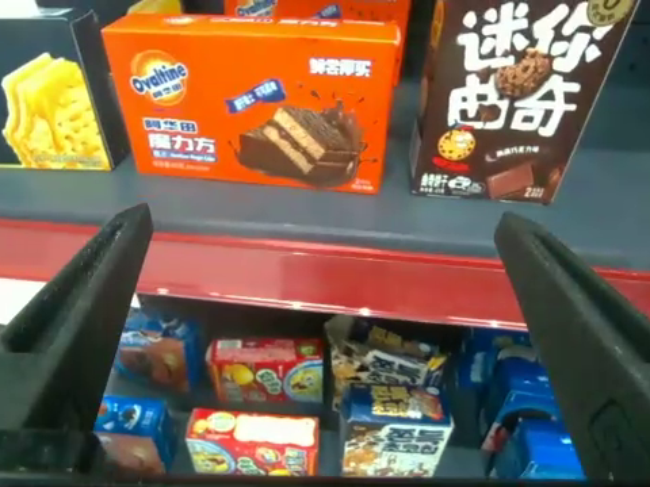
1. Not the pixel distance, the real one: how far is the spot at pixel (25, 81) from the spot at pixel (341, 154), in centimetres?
21.6
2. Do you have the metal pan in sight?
nope
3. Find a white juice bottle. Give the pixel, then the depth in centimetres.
not in frame
